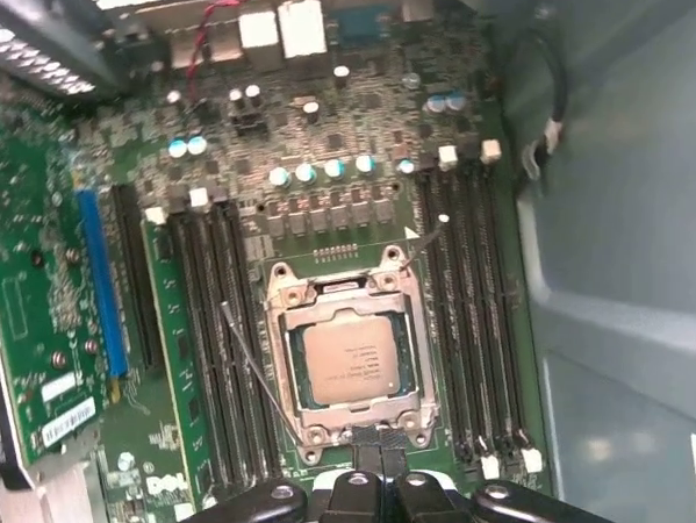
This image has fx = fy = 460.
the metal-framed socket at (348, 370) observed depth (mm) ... 222
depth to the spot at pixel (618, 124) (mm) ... 147
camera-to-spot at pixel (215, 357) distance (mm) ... 226
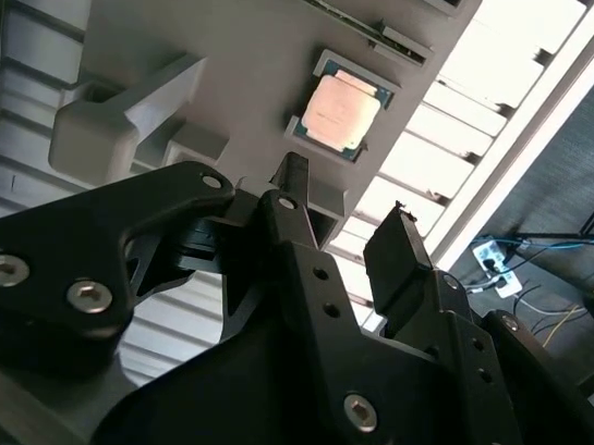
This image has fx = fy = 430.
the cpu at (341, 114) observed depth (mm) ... 284
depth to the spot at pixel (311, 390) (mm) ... 64
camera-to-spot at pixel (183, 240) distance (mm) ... 103
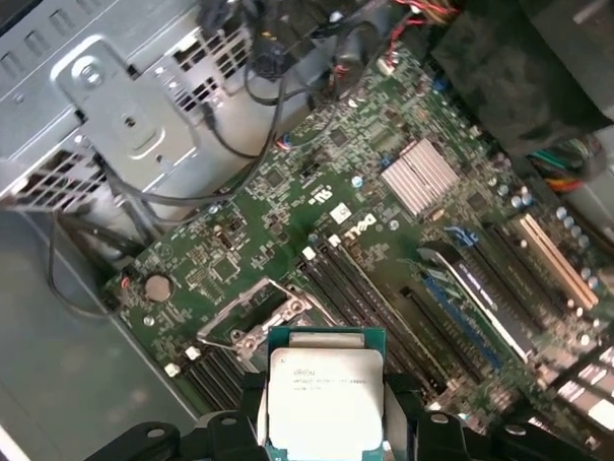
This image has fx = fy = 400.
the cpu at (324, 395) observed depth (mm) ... 144
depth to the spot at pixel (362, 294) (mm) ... 311
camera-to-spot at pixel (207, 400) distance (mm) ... 314
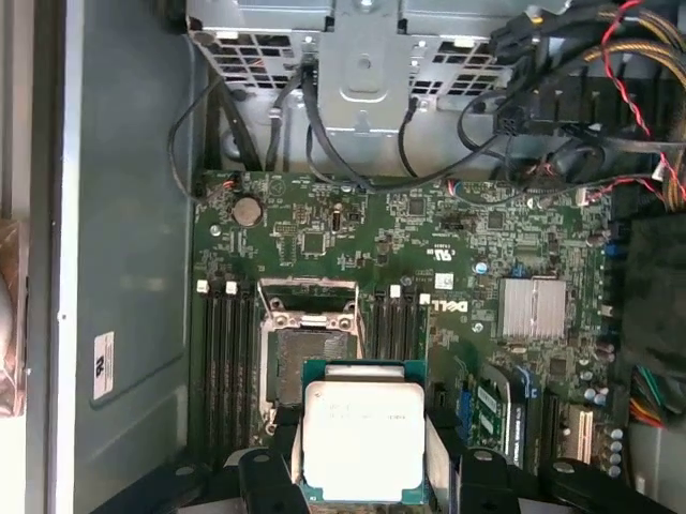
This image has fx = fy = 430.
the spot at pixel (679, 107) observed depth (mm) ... 229
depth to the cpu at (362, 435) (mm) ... 144
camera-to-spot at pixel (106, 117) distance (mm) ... 197
